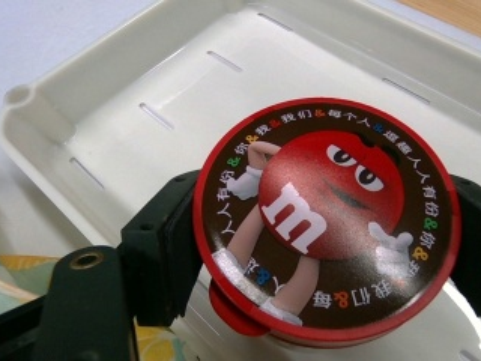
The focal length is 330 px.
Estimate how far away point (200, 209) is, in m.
0.084
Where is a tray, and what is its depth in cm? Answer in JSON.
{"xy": [116, 124], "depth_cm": 21.3}
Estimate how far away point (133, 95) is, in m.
0.224
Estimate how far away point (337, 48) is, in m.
0.235
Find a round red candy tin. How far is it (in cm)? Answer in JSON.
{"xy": [326, 214], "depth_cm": 8.3}
